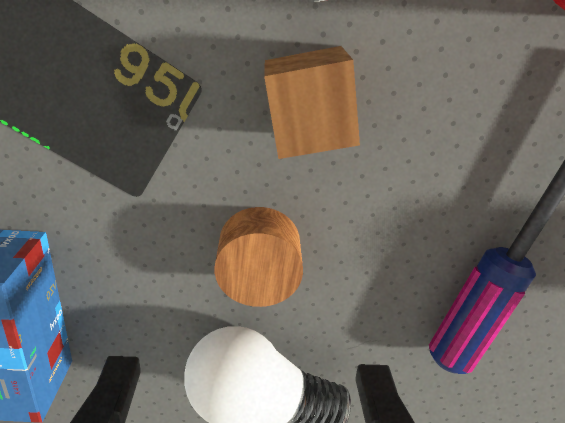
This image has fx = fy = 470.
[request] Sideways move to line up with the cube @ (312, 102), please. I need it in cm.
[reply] right by 2.0 cm
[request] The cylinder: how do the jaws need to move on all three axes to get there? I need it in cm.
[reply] right by 0.3 cm / up by 1.7 cm / forward by 4.2 cm
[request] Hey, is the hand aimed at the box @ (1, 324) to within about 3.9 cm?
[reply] no
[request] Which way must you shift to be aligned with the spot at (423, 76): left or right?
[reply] right
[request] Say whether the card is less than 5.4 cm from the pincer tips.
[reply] no
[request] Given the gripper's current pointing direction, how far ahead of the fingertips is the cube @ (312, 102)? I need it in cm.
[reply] around 3.5 cm
